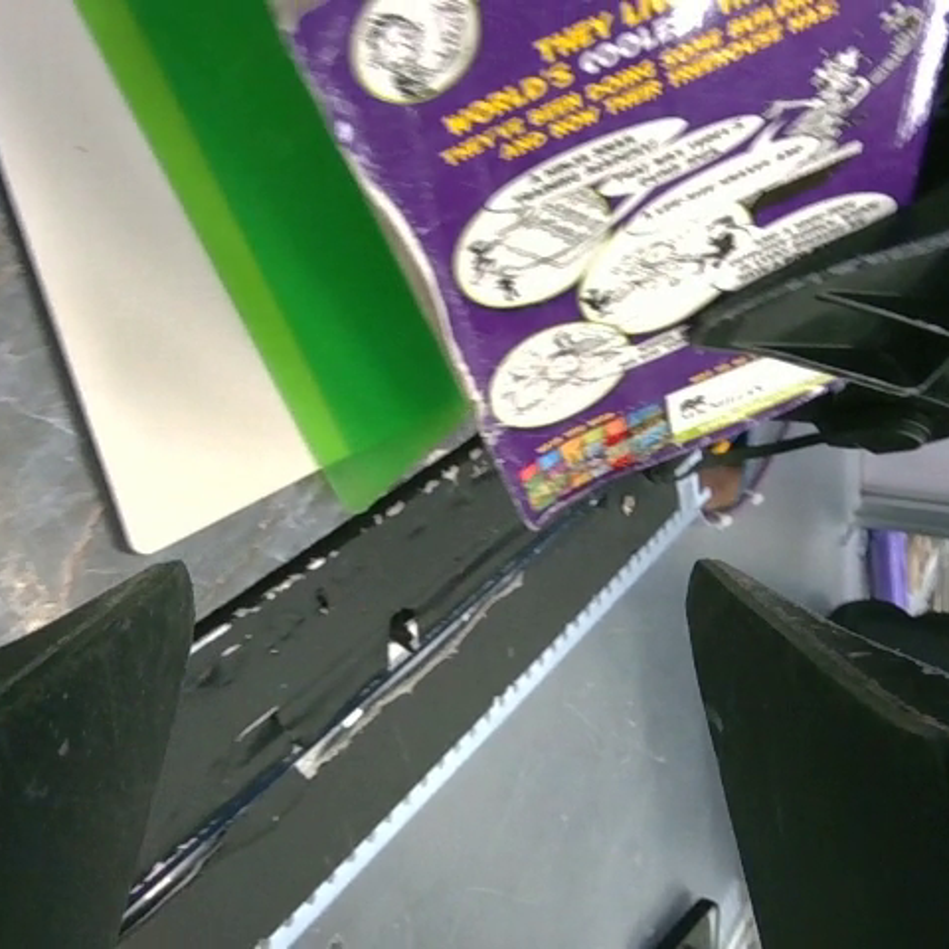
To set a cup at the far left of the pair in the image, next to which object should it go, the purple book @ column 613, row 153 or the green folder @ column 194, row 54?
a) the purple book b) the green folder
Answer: b
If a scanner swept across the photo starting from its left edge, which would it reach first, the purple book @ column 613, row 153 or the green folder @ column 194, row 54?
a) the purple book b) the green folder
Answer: b
